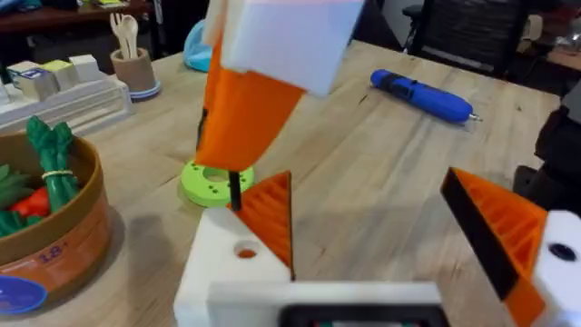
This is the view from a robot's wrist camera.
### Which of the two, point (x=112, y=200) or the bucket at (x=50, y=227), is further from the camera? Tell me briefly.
I think point (x=112, y=200).

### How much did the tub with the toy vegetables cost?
The photo can't tell me what the tub cost.

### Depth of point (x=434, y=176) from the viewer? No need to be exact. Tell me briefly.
I'd estimate 47cm.

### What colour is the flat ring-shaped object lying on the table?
It is bright lime green.

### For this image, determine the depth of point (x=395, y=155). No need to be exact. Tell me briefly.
It's roughly 50cm from the lens.

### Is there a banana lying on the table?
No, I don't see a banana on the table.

